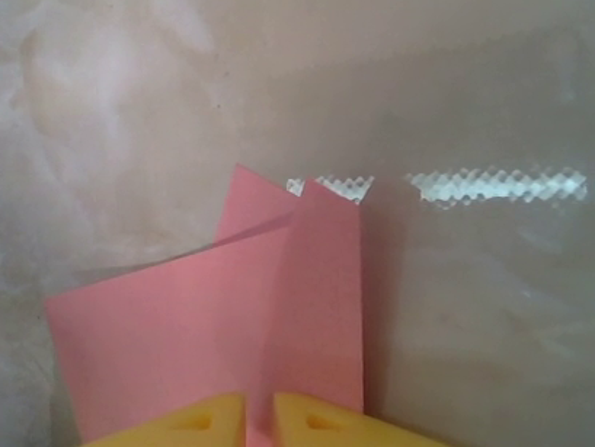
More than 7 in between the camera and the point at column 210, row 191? no
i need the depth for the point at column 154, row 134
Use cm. approximately 10 cm
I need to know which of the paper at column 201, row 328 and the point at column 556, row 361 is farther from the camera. the paper at column 201, row 328
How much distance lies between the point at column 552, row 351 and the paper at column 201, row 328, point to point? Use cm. approximately 6 cm
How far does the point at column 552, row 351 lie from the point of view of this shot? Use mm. approximately 71 mm
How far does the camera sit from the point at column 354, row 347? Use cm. approximately 8 cm
